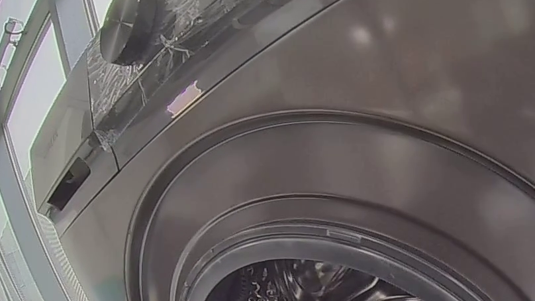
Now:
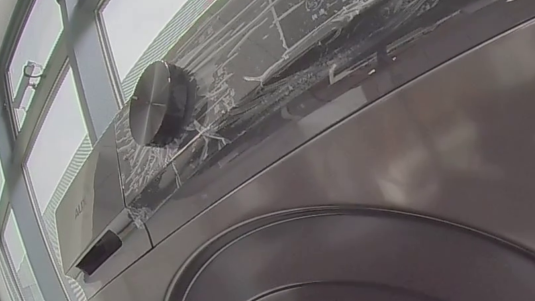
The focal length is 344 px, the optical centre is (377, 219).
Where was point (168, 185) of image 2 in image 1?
[134, 104]
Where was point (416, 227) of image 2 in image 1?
[370, 131]
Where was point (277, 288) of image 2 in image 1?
[238, 205]
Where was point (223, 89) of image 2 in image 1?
[189, 2]
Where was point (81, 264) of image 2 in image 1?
[52, 199]
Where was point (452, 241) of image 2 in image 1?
[406, 145]
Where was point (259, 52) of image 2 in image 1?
out of view
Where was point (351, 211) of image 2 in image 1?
[307, 116]
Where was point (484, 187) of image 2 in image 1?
[437, 88]
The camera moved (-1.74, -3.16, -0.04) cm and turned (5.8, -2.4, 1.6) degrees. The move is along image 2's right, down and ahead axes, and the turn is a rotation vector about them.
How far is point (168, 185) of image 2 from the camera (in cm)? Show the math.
Same point in image 1: (134, 104)
Lens distortion: too large to triangulate
Estimated depth ~ 22.4 cm
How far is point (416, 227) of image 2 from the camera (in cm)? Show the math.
Same point in image 1: (370, 131)
Lens distortion: small
Corrected for the turn = (370, 131) rotated by (-5.8, 2.4, -1.6) degrees = (382, 167)
Disparity in y = 167 - 227 = -60 px
Pixels from centre = 167 - 219 = -52 px
Depth = (focal length * move down - pixels from centre * move ahead) / disparity = (344 * (-3.16) - (-52) * (-0.04)) / (-60) = (-1087.04 - 2.08) / (-60) = -1089.12 / (-60) = 18.2 cm
